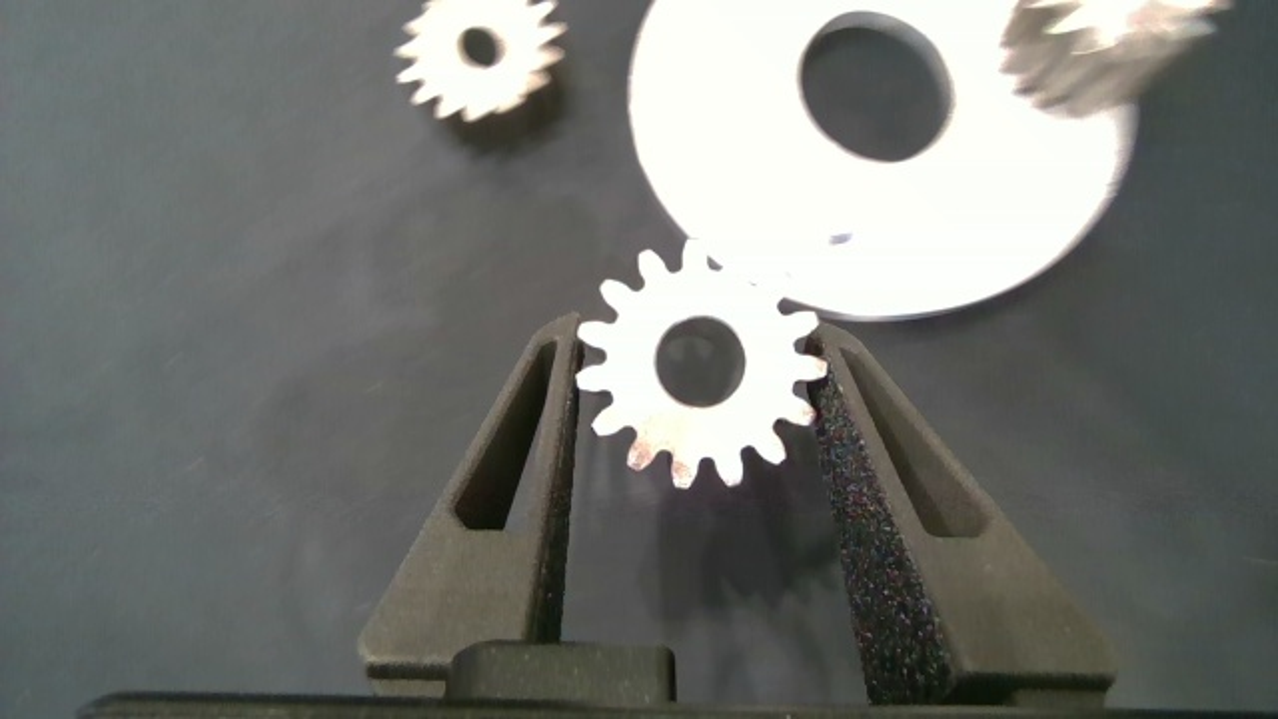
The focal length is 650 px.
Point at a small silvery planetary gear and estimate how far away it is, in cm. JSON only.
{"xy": [699, 432], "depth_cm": 10.2}
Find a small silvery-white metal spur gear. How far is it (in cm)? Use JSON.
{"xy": [1089, 46], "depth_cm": 15.9}
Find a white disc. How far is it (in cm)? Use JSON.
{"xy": [885, 240], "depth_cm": 18.1}
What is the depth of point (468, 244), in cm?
19.1
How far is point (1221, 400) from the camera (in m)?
0.177
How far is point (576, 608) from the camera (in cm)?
17.2
